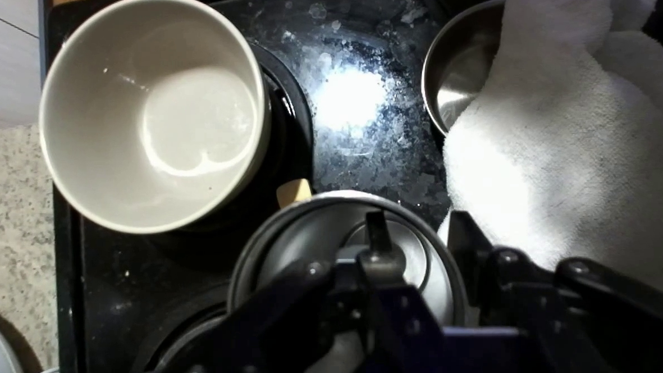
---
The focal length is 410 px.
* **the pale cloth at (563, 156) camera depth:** 23.8 cm
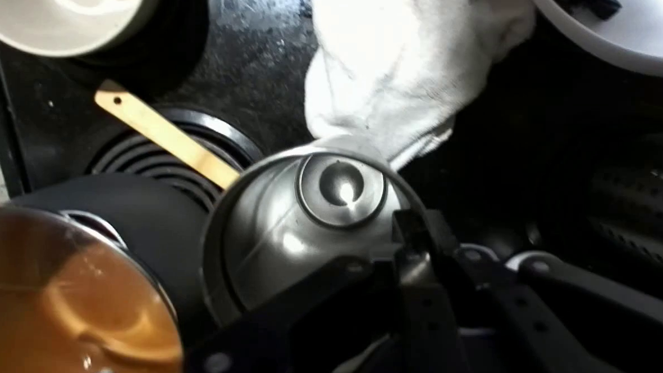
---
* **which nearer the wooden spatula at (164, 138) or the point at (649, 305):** The point at (649, 305)
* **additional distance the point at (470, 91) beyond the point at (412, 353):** 26.0 cm
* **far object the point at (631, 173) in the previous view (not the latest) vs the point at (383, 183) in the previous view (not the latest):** The point at (383, 183) in the previous view (not the latest)
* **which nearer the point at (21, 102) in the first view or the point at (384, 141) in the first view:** The point at (384, 141) in the first view
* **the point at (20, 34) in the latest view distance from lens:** 32.2 cm
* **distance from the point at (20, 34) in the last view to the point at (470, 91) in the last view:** 35.3 cm
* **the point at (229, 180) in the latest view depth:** 39.5 cm
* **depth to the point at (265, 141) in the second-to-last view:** 26.1 cm
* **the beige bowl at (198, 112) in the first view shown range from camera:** 33.1 cm
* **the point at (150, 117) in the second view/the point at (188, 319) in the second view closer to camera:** The point at (188, 319) in the second view
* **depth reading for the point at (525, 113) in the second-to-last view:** 25.2 cm
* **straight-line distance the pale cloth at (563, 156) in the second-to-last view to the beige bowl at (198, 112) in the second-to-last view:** 26.2 cm
